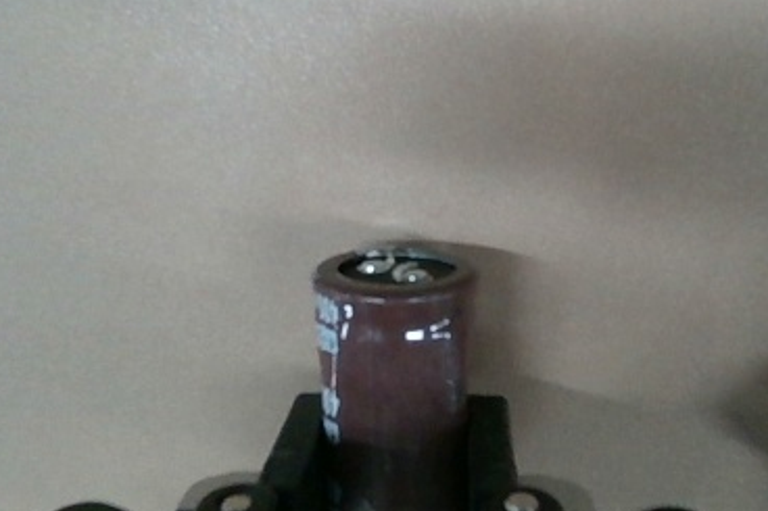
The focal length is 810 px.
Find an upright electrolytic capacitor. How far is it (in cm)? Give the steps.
Pixel: (393, 426)
Edges: (324, 431), (464, 431)
Apparent span = 464 - 324 = 140 px
Actual span: about 2.5 cm
Depth = focal length * actual span / apparent span = 810 * 2.5 / 140 = 14.5 cm
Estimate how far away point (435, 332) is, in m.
0.138
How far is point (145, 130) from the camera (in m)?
0.172
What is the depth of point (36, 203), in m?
0.178
